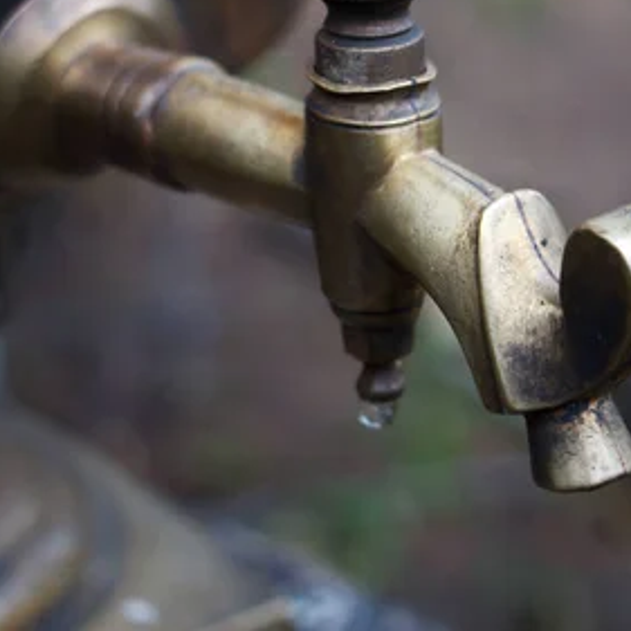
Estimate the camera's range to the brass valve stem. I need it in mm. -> 418 mm
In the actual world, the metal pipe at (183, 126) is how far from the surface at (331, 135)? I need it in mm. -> 32 mm
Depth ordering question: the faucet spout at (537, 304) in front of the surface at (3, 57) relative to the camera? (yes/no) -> Yes
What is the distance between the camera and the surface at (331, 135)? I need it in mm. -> 419 mm
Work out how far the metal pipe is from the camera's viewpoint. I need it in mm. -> 443 mm
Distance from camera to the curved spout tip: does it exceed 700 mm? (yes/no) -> No
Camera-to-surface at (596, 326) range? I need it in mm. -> 382 mm
